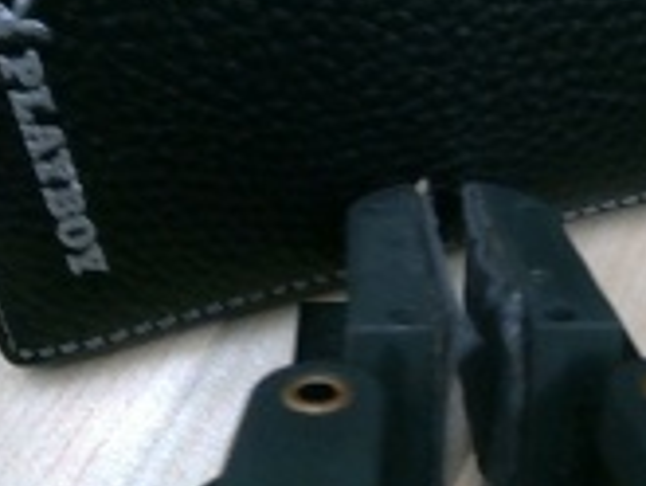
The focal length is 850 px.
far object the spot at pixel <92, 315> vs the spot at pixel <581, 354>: spot at pixel <92, 315>
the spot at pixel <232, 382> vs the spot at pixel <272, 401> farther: spot at pixel <232, 382>
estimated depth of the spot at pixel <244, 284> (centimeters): 10.4
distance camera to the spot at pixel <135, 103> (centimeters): 10.3
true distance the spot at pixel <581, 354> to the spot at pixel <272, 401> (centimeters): 2.6
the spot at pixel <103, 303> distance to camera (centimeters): 11.3
